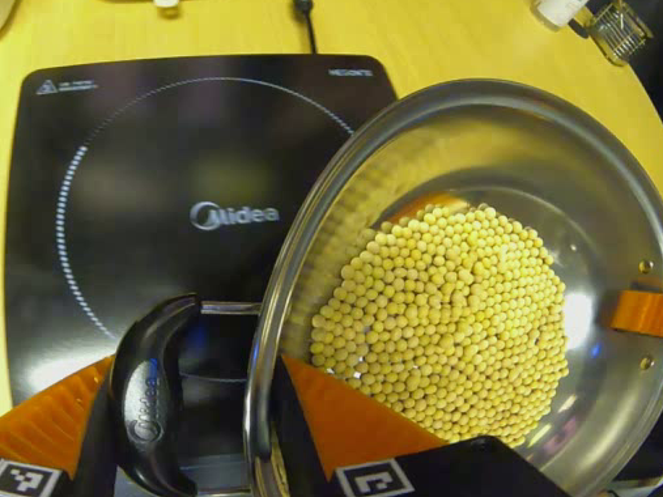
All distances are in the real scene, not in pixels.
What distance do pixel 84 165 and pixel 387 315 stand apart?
0.188 m

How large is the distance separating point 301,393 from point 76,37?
34.8cm

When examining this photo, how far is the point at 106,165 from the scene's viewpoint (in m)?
0.206

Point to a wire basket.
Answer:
(620, 33)

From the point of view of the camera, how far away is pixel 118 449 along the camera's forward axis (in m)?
0.099

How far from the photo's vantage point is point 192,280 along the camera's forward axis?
21.1 cm

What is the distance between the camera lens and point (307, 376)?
0.433 ft

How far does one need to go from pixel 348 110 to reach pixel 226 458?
0.831 ft

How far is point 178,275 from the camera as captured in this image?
0.208 metres

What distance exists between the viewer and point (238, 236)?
0.736 ft

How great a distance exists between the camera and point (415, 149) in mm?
181

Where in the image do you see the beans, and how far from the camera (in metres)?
[441,325], 0.202 metres

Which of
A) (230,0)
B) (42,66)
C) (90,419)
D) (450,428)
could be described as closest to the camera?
(90,419)

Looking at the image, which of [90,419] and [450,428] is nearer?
[90,419]

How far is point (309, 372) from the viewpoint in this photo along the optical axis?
0.135 m

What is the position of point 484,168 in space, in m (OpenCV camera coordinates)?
(0.085, -0.045, 0.213)

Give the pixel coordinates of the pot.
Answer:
[591,168]

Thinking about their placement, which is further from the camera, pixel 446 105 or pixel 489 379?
pixel 489 379

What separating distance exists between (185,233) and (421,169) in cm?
12.9

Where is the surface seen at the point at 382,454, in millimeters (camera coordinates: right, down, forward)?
(16, 56, 90)

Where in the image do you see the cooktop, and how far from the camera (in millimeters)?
[147,154], 216 millimeters
